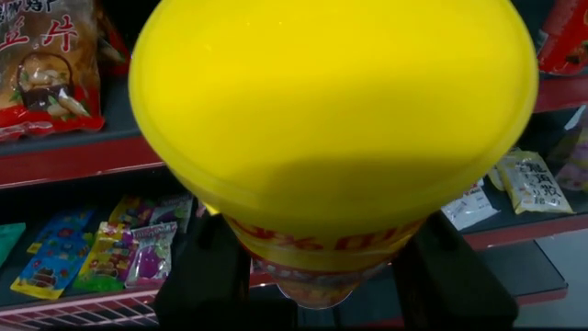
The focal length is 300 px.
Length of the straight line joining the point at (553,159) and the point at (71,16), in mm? about 1081 millimeters
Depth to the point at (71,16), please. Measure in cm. about 39.2 centimeters
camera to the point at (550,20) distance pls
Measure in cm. about 38.6 centimeters
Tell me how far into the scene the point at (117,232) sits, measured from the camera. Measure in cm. about 74.1 centimeters
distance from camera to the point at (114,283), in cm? about 65.8 centimeters
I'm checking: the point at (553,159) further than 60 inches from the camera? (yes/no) no
